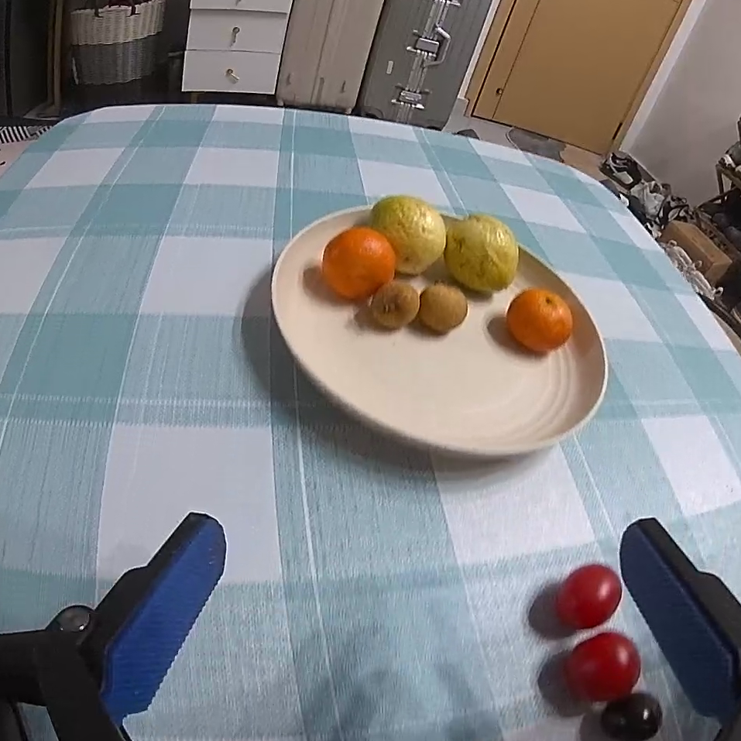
Question: What is the distance between the camera and the orange at (359, 260)? I need it in mm.
Answer: 252

Question: Width across the orange at (359, 260), please. I need it in mm.
Answer: 41

Question: Compute the depth of the cream plate in camera coordinates. I need it in mm.
Answer: 258

